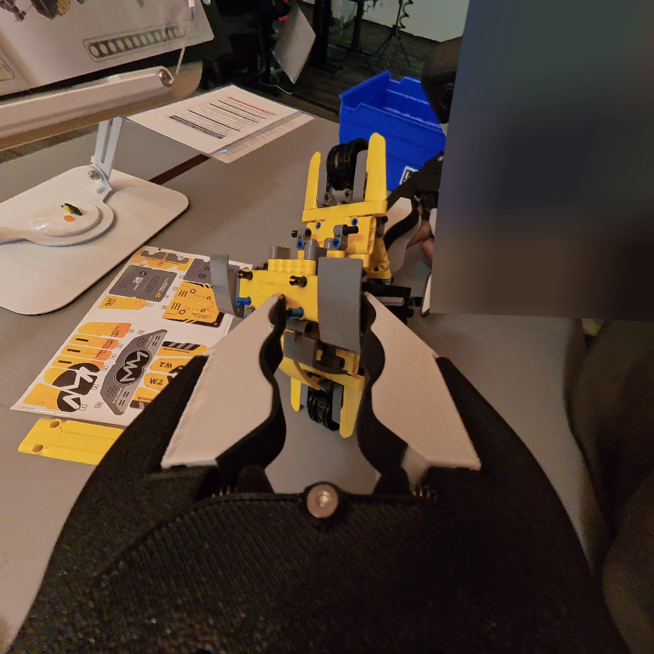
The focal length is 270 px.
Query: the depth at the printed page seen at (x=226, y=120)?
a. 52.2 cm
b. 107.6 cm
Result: a.
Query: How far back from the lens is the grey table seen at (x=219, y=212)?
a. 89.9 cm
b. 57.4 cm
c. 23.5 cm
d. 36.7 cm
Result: d.
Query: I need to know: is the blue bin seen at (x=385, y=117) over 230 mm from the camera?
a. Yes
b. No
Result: a.
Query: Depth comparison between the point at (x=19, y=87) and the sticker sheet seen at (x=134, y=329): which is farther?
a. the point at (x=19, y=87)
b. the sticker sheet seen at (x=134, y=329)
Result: b.
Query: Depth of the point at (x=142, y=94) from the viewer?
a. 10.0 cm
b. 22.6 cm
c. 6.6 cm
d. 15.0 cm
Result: b.
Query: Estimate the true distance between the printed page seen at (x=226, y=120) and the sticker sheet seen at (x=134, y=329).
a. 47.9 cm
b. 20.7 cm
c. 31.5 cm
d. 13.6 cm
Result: a.
